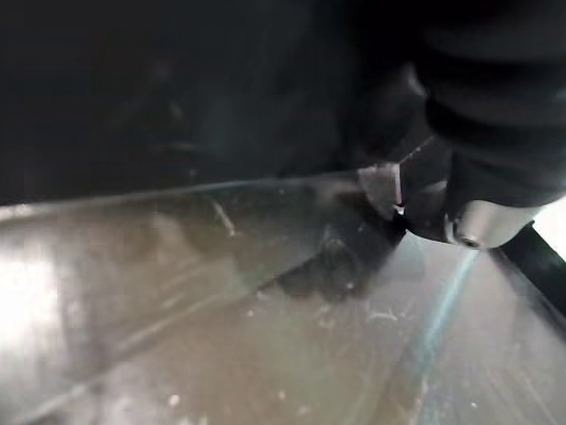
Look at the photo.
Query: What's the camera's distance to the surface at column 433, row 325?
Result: Roughly 9.2 cm.
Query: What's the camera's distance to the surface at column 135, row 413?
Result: Roughly 4.1 cm.
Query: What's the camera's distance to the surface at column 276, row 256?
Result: Roughly 7.0 cm.
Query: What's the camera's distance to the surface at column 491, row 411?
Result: Roughly 8.4 cm.
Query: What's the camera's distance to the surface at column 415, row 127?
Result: Roughly 10.6 cm.
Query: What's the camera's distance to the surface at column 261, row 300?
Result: Roughly 6.1 cm.
